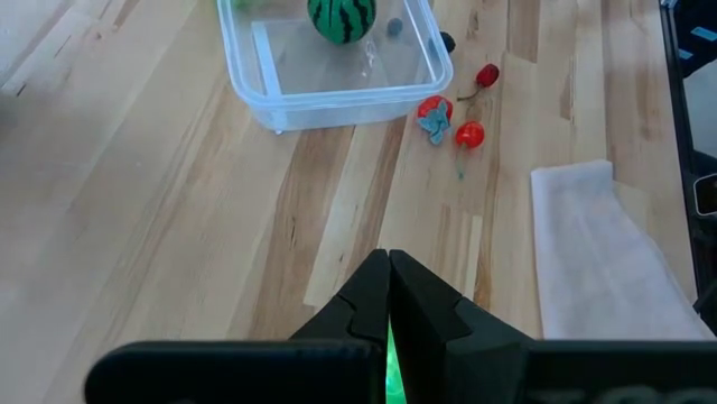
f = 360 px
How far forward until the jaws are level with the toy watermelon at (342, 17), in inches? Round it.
Along the gripper's pointing direction, the toy watermelon at (342, 17) lies ahead of the fingertips by 10 inches.

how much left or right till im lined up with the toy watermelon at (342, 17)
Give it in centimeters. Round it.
Lining my fingers up with the toy watermelon at (342, 17) takes a sideways move of 3 centimeters left.

